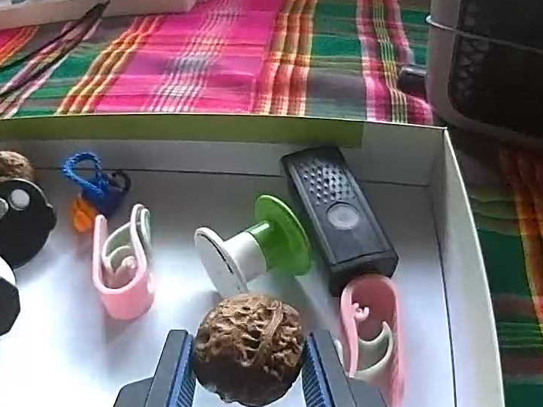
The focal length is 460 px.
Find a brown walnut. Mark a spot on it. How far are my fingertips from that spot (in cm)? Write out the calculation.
Where the fingertips would meet: at (247, 355), depth ≈ 12.9 cm
Brown walnut: at (247, 348), depth ≈ 10.7 cm
Ahead = object depth − fingertip depth = 10.7 − 12.9 = -2.2 cm
Right of the fingertips ≈ 0.0 cm
Down from the fingertips ≈ -0.8 cm
Straight-line distance = √(ahead² + right² + down²) = √((-2.2)² + 0.0² + (-0.8)²) = 2.3 cm
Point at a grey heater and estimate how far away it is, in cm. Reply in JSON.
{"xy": [536, 25], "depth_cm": 17.2}
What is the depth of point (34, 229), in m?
0.191
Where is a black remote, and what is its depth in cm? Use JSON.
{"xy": [336, 212], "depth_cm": 17.2}
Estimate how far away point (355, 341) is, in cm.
14.0
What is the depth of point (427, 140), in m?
0.191
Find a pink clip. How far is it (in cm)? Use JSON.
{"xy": [372, 333], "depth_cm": 15.0}
